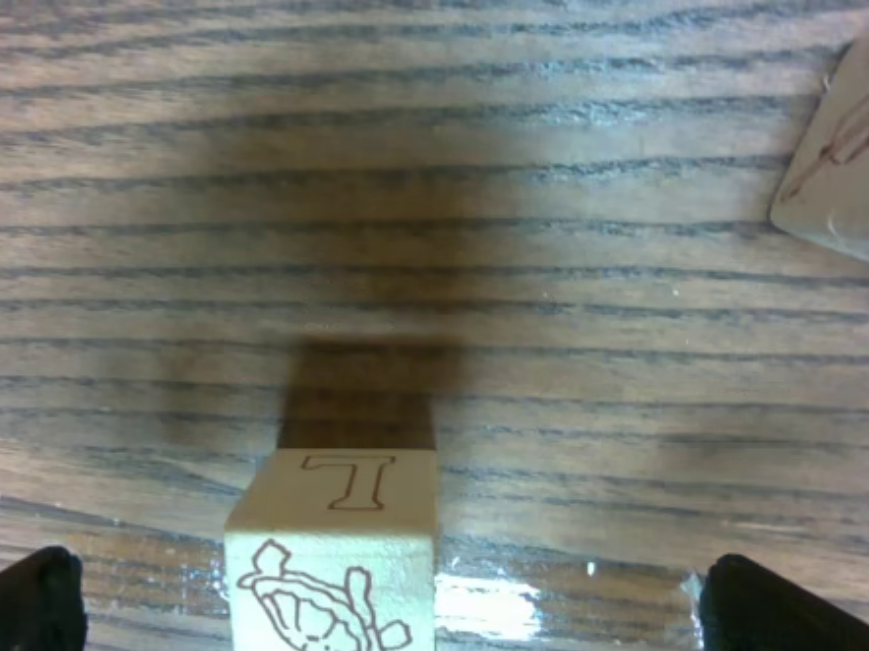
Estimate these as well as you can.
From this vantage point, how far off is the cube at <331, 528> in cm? 8.2 centimetres
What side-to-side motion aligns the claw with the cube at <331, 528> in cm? left: 0.9 centimetres
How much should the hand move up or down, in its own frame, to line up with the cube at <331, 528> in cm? up: 1.7 centimetres
